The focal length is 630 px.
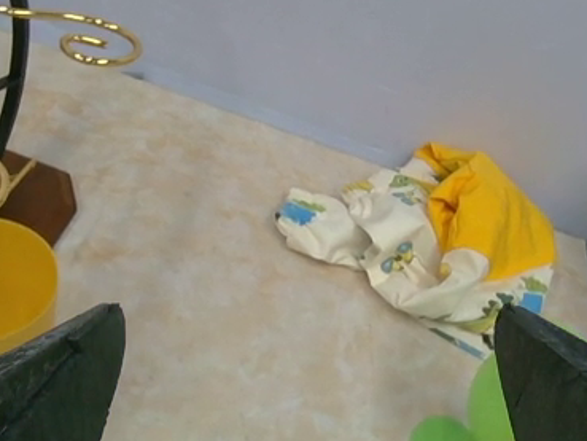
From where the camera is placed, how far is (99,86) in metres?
0.713

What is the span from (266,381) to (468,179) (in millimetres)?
287

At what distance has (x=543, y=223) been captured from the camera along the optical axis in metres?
0.693

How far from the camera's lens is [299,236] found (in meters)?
0.621

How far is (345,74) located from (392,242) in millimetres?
225

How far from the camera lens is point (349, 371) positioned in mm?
565

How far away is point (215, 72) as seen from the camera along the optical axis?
2.471 ft

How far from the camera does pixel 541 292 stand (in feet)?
2.097

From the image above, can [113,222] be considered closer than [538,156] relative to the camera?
Yes

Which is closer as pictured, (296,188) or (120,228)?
(120,228)

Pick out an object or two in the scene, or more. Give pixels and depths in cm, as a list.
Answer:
- worktop (213, 366): 53.1 cm
- crumpled cloth (436, 234): 62.0 cm

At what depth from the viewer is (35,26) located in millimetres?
749

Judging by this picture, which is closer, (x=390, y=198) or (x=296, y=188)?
(x=390, y=198)

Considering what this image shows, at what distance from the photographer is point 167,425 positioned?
489 mm

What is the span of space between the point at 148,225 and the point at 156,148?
10.5 centimetres

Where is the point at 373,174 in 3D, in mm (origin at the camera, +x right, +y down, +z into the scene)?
(97, -56, 752)

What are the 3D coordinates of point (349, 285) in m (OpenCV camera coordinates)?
(0.057, 0.066, 0.630)

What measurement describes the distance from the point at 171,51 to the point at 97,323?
66.1 centimetres
